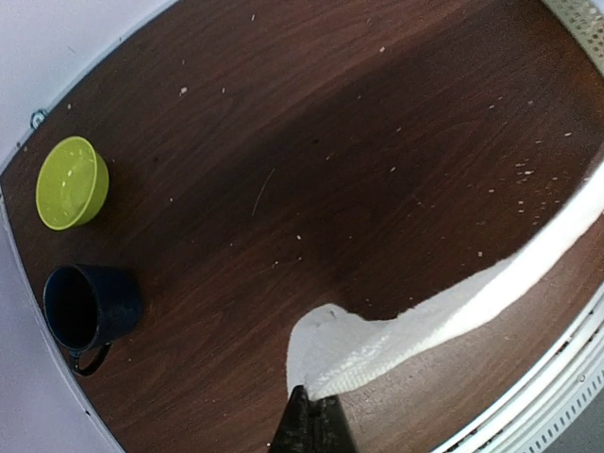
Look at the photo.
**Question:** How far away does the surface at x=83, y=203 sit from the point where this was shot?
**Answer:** 335 mm.

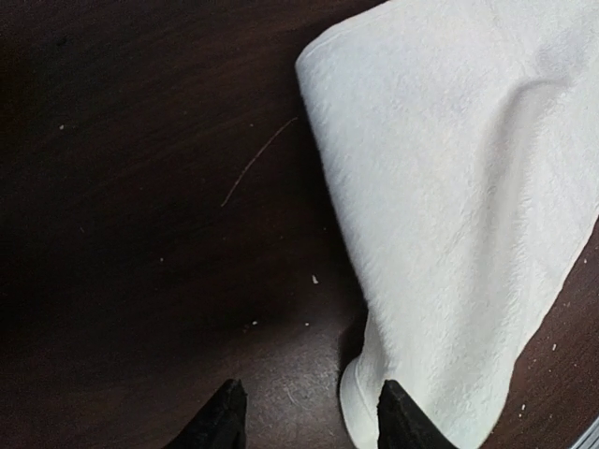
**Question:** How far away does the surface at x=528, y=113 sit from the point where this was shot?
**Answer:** 163 mm.

